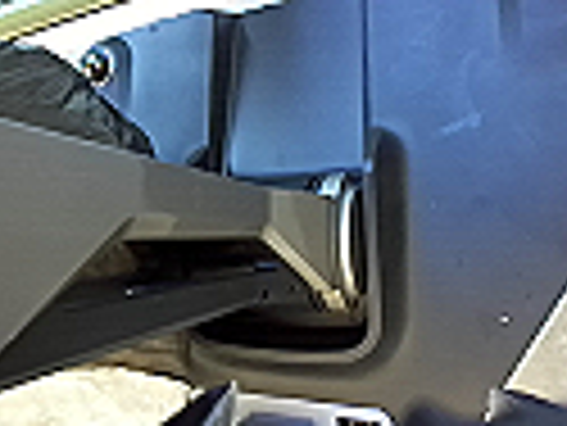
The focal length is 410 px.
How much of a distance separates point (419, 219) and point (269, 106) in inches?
9.13

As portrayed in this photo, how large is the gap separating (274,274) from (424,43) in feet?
0.91

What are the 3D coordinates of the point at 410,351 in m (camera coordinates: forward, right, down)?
(0.356, 0.112, 0.123)

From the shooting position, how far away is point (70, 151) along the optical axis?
135 millimetres

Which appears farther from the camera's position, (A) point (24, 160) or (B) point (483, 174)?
(B) point (483, 174)

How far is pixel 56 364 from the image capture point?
0.15m

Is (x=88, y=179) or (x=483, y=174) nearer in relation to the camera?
(x=88, y=179)

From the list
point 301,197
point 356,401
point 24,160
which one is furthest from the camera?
point 356,401

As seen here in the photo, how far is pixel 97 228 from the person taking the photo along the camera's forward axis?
0.14 m

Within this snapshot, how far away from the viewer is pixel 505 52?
1.193 ft

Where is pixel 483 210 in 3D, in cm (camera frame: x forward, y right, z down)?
(35.1, 17.5, -0.2)

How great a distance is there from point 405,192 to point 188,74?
0.32 metres

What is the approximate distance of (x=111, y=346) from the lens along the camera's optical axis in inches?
6.42

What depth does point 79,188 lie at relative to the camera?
0.14 metres

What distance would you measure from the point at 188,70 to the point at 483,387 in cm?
47.6

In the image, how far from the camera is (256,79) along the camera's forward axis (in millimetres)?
507

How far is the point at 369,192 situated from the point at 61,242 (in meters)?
0.27

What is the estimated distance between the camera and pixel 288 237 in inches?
10.58

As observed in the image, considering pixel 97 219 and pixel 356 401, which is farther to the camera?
pixel 356 401

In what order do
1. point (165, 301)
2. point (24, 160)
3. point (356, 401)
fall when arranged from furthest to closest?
point (356, 401)
point (165, 301)
point (24, 160)

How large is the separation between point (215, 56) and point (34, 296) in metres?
0.44

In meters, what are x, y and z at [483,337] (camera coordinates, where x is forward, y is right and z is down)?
(0.339, 0.170, 0.107)

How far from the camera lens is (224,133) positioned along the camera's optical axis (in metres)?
0.52
